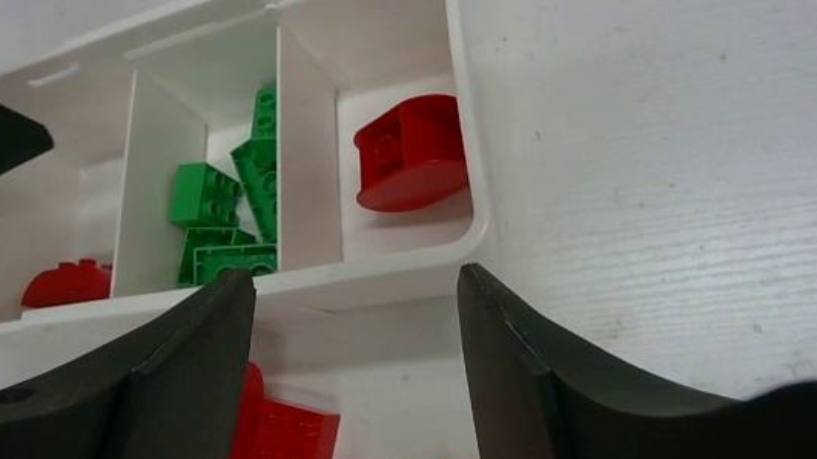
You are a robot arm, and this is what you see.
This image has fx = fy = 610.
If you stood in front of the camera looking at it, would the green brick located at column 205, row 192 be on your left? no
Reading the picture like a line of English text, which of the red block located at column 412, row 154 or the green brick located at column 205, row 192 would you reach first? the green brick
